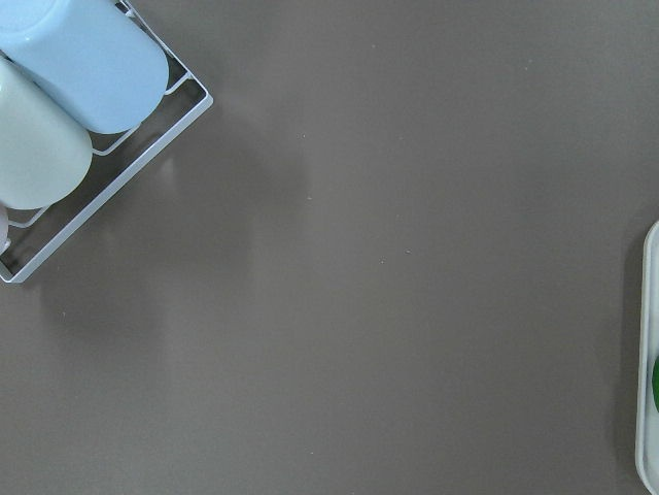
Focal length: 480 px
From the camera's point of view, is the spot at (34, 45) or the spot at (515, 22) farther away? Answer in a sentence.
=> The spot at (515, 22) sits farther back.
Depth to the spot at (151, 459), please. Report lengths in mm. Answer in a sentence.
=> It's roughly 383 millimetres from the lens.
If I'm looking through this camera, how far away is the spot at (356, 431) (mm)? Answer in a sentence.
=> Its depth is about 374 millimetres.
